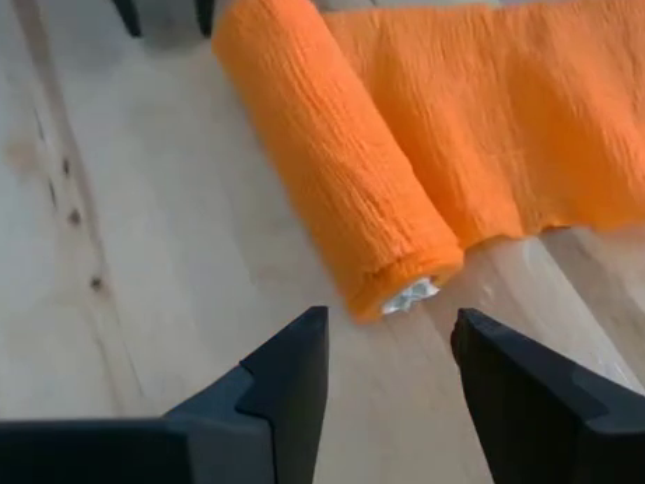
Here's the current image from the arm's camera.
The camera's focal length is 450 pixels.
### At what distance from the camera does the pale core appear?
The depth is 12.8 cm.

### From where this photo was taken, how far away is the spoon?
I don't see the spoon anywhere in the frame.

